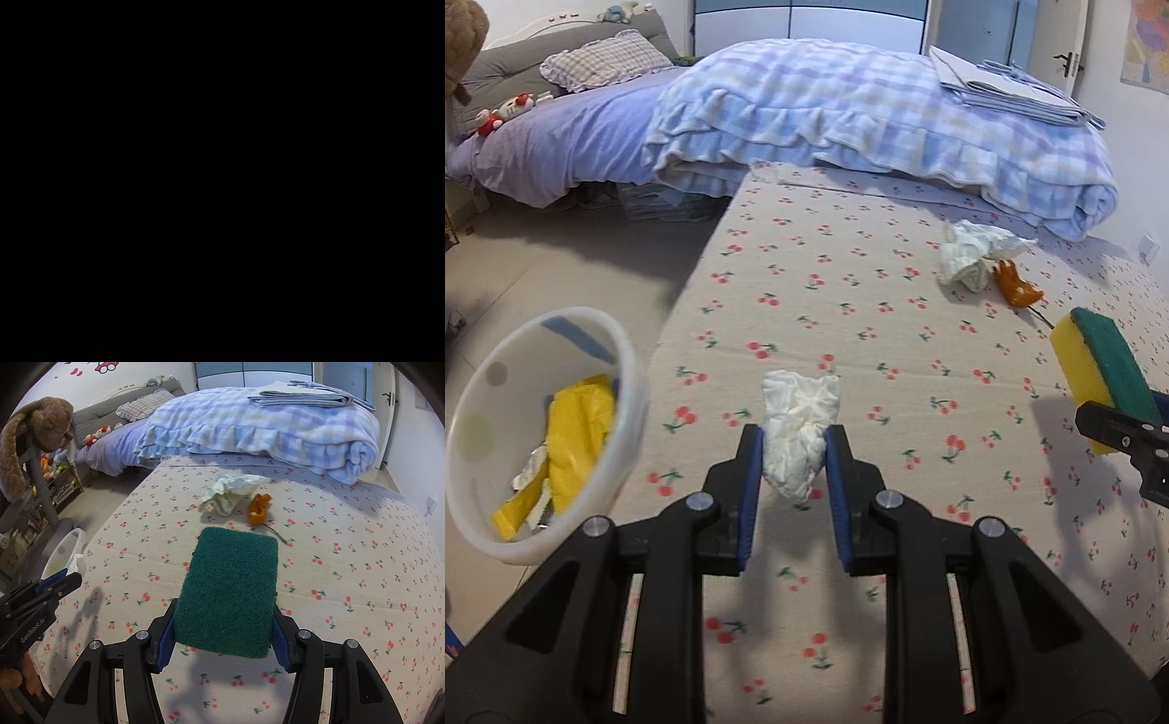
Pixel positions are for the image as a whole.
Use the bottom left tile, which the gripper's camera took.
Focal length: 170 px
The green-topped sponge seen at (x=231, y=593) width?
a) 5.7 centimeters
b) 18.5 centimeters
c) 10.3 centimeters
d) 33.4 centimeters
a
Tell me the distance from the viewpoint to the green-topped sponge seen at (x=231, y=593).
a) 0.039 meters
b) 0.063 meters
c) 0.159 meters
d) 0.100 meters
d
